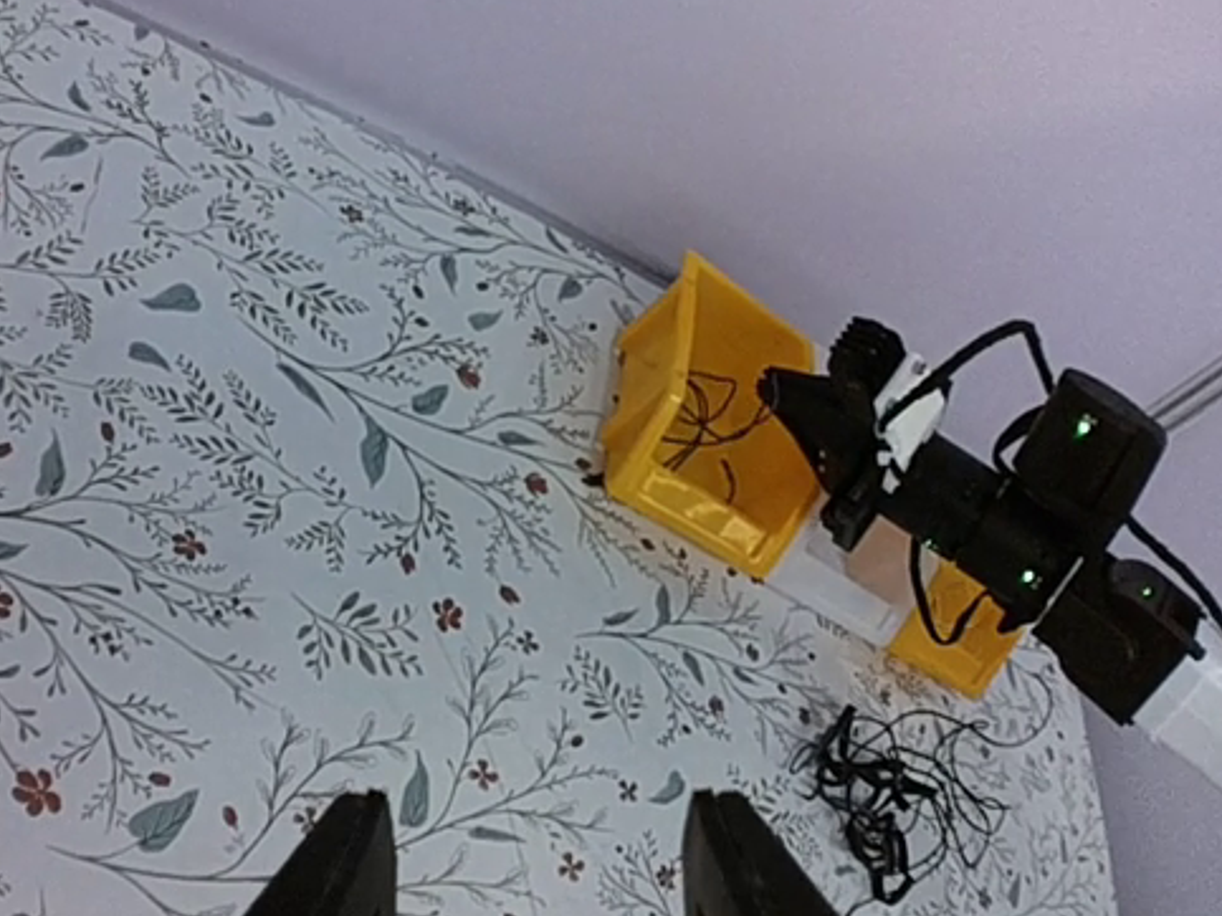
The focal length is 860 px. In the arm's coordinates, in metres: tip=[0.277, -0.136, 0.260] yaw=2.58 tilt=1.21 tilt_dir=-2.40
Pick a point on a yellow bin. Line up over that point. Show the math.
Yellow bin: pixel (724, 517)
Spot straight below the gripper: (148, 894)
Offset right in the picture ~ 0.271 m
Offset up in the picture ~ 0.233 m
Picture right, in the arm's axes = (cos(yaw), sin(yaw)) = (cos(2.58), sin(2.58)) = (-0.846, 0.533)
Picture up, in the arm's axes = (-sin(yaw), cos(yaw)) = (-0.533, -0.846)
Move = offset right * picture right + offset up * picture up = 0.271 * (-0.846, 0.533) + 0.233 * (-0.533, -0.846) = (-0.353, -0.053) m
New position = tip + move = (0.277, -0.136) + (-0.353, -0.053) = (-0.076, -0.189) m
Distance to move = sqrt((-0.353)**2 + (-0.053)**2) = 0.357 m
Already lined up (within 0.02 m)? 0.357 >= 0.02, so no
